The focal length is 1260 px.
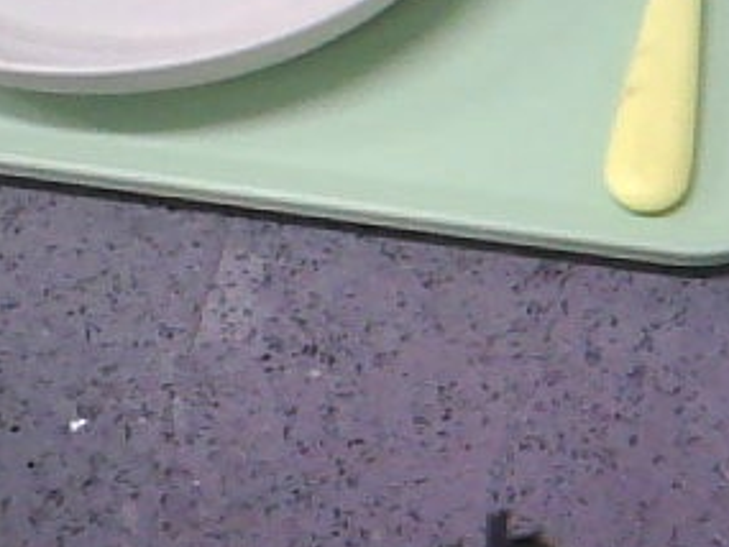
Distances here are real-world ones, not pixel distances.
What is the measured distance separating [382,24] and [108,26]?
0.076 m

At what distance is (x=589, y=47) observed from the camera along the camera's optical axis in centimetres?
34.7

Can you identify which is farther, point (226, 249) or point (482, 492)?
point (226, 249)

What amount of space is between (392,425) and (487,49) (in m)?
0.116

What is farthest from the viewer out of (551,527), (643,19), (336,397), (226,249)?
(643,19)

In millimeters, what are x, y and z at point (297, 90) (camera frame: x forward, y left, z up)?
(345, 18, 49)

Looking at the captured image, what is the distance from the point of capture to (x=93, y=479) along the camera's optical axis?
291 mm

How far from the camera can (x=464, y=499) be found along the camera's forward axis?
0.281 metres

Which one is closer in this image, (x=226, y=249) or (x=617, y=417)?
(x=617, y=417)

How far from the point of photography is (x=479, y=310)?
12.10 inches

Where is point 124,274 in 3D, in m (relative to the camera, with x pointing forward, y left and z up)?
(0.320, 0.060, 0.000)

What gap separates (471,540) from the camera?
0.906ft

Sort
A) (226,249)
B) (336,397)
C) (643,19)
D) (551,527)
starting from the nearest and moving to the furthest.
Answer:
(551,527)
(336,397)
(226,249)
(643,19)

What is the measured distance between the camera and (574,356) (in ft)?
0.979

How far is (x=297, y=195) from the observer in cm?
31.3

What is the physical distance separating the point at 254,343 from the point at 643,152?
109 millimetres

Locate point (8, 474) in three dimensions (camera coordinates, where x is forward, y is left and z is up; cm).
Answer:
(29.3, 8.0, -4.6)

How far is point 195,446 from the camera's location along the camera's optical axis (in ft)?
0.962

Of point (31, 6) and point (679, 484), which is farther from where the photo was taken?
point (31, 6)

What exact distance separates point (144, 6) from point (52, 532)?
155 mm

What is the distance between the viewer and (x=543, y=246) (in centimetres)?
30.7

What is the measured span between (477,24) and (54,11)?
118 millimetres

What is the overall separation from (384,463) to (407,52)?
0.401 feet
